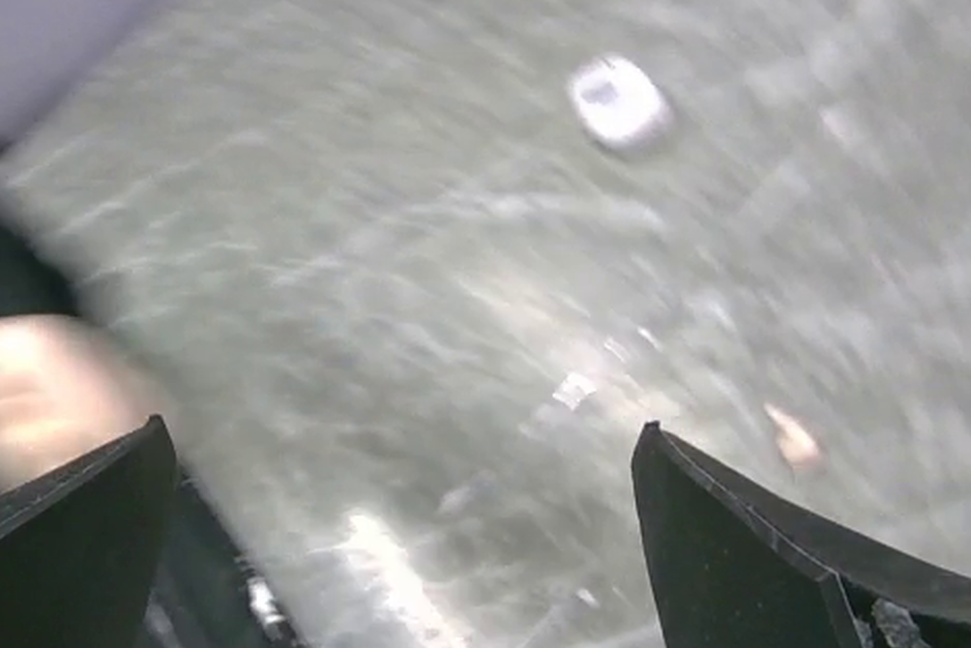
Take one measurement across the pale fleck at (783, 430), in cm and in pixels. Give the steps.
True span ≈ 3.1 cm
Endpoints: (767, 412), (810, 462)
Span in pixels = √((810 - 767)² + (462 - 412)²) = 66 px
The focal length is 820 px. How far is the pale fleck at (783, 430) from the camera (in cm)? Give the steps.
Distance from the camera = focal length × true span / span in pixels = 820 × 3.1 / 66 = 38.5 cm
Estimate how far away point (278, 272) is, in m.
0.54
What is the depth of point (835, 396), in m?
0.40
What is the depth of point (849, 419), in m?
0.39
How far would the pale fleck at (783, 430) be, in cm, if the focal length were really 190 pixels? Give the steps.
Distance from the camera = focal length × true span / span in pixels = 190 × 3.1 / 66 = 8.9 cm
